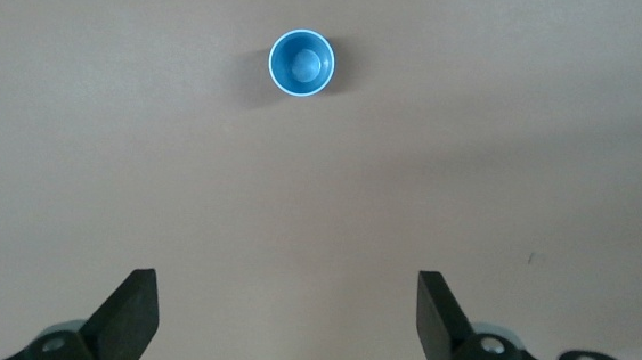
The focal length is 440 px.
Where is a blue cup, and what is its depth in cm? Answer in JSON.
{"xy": [302, 56], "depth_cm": 59.2}
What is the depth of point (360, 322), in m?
0.666
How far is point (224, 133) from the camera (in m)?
0.630
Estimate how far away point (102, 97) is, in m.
0.621
